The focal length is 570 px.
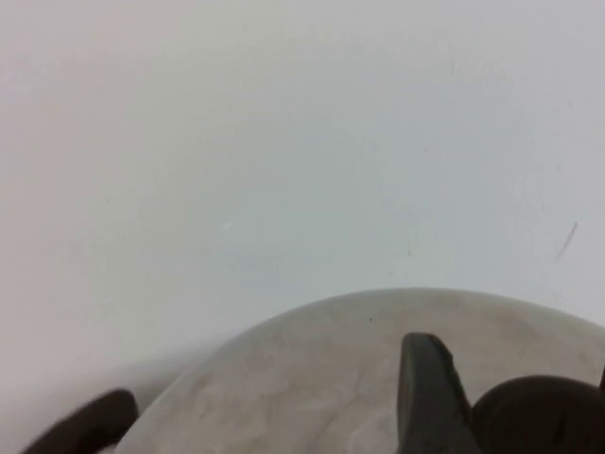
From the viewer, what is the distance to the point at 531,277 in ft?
1.236

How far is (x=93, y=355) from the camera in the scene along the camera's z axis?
0.956 feet

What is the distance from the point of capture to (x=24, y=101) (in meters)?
0.227

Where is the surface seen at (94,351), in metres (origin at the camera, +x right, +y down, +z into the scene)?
(-0.104, 0.059, 0.291)

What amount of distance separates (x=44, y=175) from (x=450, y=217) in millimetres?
214

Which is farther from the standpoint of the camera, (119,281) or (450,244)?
(450,244)

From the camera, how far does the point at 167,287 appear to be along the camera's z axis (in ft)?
0.947

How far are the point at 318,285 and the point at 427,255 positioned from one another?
0.070 meters

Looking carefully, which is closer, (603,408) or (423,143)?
(603,408)

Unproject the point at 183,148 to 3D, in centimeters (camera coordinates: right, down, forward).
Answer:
(-5.2, -3.9, 25.8)

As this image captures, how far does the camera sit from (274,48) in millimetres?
251

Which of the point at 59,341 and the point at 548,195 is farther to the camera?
the point at 548,195

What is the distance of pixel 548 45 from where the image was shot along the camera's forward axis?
30.2 centimetres

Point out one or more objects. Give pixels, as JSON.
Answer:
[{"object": "knob", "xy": [543, 416]}]

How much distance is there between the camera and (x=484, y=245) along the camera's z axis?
1.146ft

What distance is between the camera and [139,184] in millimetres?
259

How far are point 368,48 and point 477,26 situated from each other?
5.9 cm

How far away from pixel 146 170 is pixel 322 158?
0.086 m
